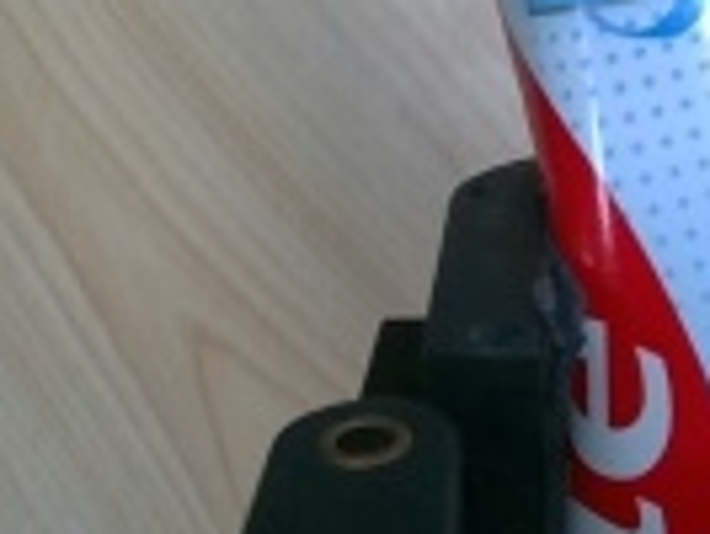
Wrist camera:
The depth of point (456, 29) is 23 cm.
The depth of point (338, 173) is 23 cm.
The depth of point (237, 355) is 22 cm.
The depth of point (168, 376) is 22 cm.
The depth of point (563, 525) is 8 cm.
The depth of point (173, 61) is 24 cm.
